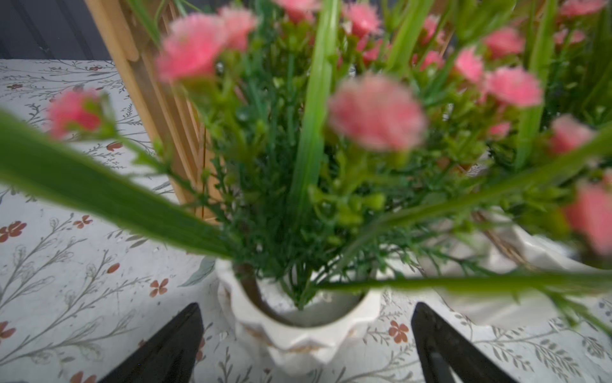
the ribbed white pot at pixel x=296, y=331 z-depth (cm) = 7.7
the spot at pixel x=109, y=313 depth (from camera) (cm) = 13.9
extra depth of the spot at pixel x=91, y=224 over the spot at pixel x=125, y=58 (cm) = 8.4
